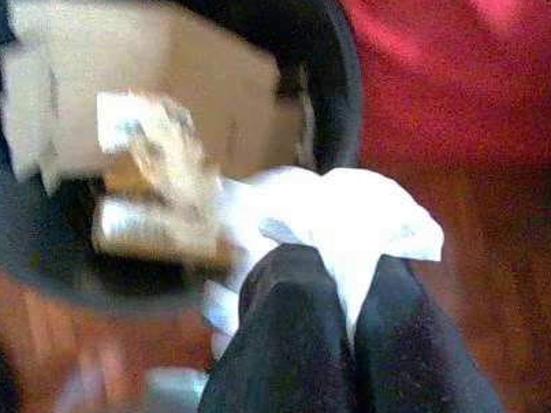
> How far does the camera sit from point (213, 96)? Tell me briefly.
45.9 cm.
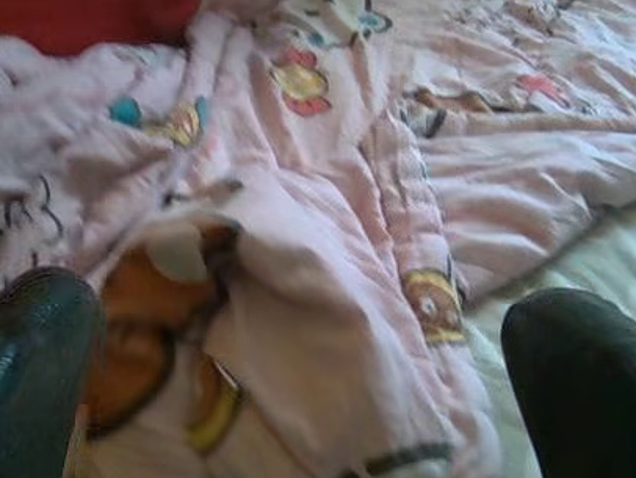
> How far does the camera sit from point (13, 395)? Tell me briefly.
6.5 cm.
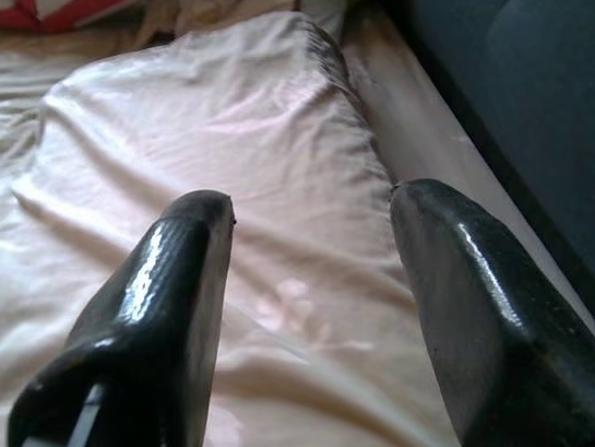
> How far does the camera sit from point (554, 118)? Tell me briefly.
38.8 cm.
